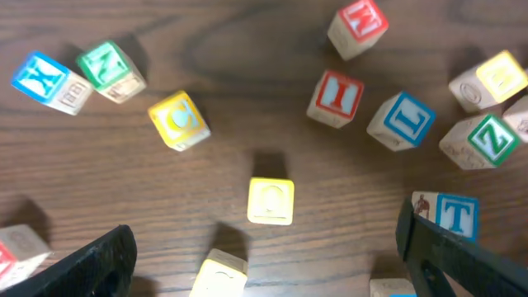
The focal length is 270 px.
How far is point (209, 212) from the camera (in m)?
0.208
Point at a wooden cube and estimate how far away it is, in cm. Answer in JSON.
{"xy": [360, 24], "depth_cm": 20.0}
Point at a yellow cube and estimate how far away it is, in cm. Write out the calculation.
Location: (270, 203)
Edge pixels: (269, 224), (272, 178)
Apparent size = √((272 - 269)² + (224 - 178)²) = 46 px
True size ≈ 3.0 cm
Depth = focal length × true size / apparent size = 270 × 3.0 / 46 = 17.6 cm
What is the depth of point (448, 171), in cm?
21.8
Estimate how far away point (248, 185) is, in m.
0.212
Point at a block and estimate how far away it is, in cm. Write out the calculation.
Location: (402, 120)
Edge pixels: (386, 145), (416, 100)
Apparent size = √((416 - 386)² + (145 - 100)²) = 54 px
True size ≈ 4.0 cm
Depth = focal length × true size / apparent size = 270 × 4.0 / 54 = 20.0 cm
